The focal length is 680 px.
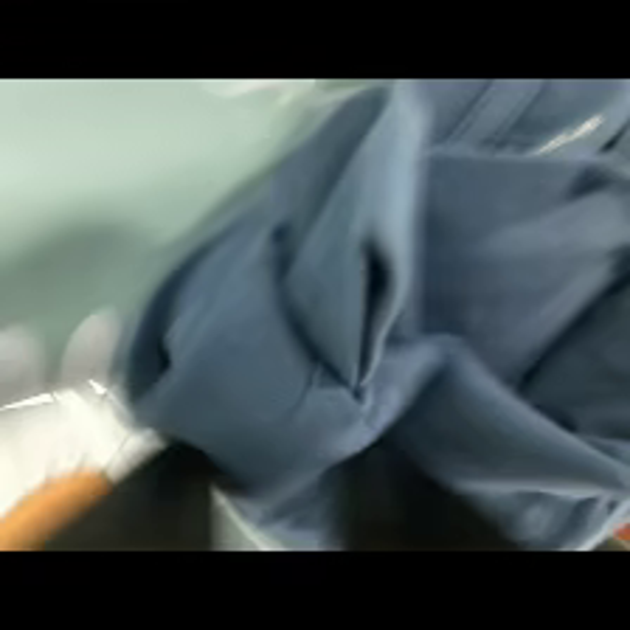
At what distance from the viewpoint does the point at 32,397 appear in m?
0.156

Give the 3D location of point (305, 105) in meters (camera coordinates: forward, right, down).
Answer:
(0.175, 0.003, -0.057)

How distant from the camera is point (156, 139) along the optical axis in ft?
0.489

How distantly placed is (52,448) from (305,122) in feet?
0.347

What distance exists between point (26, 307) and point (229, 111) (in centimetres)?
6.5

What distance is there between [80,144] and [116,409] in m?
0.071

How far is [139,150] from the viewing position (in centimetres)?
14.7

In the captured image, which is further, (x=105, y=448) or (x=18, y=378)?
(x=105, y=448)

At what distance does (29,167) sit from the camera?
132 millimetres

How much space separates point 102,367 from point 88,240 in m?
0.035

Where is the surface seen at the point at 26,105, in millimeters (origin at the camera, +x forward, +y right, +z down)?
(126, -50, -41)

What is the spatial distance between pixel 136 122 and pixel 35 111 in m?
0.022

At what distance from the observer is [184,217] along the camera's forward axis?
6.47 inches

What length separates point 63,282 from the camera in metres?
0.149

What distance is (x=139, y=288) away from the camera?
165mm

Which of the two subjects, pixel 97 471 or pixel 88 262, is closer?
pixel 88 262

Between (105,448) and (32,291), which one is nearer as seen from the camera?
(32,291)

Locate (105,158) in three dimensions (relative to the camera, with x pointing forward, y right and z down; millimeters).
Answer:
(143, -40, -35)

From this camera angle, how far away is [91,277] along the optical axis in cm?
15.3

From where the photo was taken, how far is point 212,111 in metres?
0.156

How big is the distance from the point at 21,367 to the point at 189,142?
6.4 centimetres
